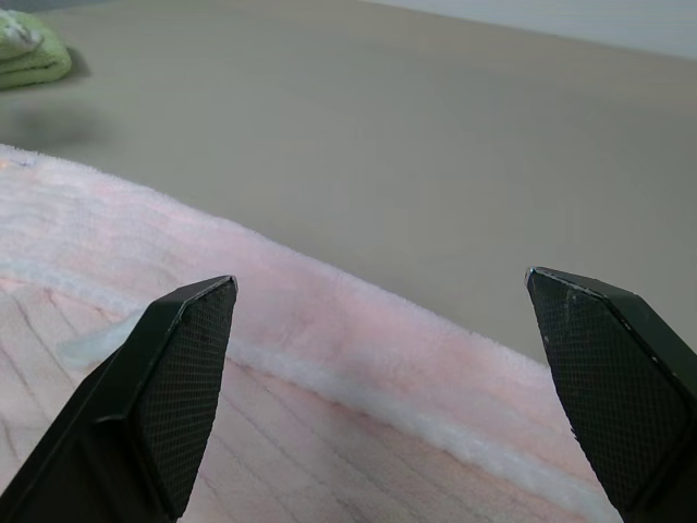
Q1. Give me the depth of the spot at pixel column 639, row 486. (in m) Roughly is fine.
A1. 0.07 metres.

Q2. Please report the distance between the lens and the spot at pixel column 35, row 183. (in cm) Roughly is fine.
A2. 27 centimetres.

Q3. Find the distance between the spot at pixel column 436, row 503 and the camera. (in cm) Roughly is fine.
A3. 14 centimetres.

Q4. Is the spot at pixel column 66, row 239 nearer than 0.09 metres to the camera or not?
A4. No.

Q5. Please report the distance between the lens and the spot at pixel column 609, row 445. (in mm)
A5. 72 millimetres.

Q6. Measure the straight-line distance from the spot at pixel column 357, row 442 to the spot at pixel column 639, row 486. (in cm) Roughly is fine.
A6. 10 centimetres.

